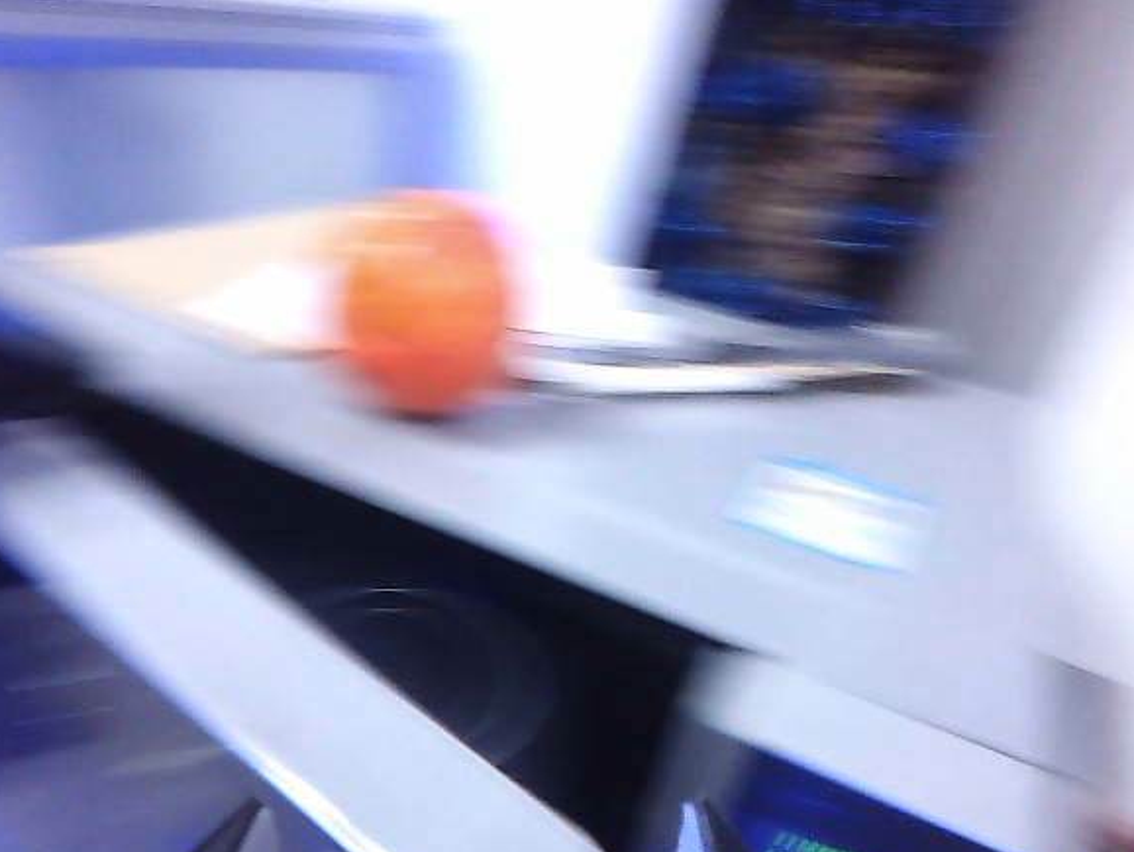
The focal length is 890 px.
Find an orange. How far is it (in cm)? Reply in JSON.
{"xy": [424, 291], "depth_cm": 28.8}
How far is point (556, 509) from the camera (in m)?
0.289
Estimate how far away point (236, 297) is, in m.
0.399
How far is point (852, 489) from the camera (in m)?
0.335
